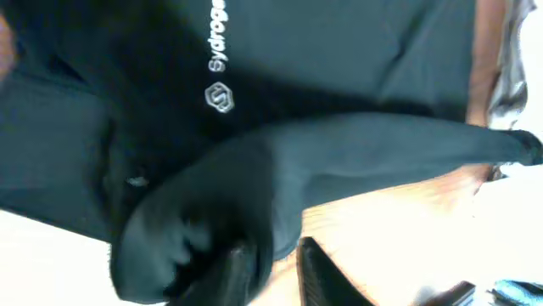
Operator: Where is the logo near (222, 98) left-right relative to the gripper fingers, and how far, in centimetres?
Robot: 4.0 left
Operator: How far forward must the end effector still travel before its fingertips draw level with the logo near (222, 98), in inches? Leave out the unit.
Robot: 5.7
